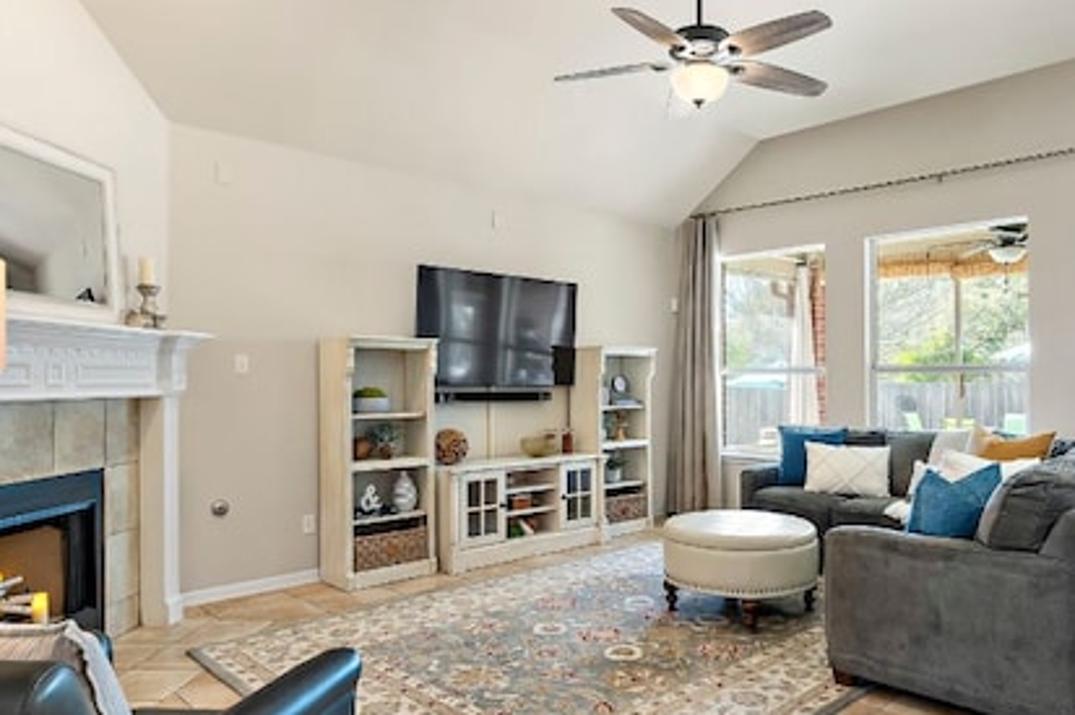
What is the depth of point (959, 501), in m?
2.867
